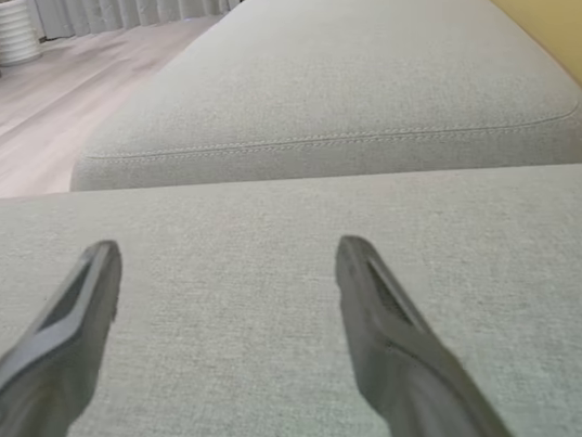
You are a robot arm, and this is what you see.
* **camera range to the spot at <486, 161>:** 49.9 centimeters
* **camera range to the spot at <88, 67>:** 271.8 centimeters
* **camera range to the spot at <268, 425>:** 17.3 centimeters
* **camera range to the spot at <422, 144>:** 50.7 centimeters
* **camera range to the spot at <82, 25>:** 375.9 centimeters
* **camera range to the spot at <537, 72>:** 56.6 centimeters
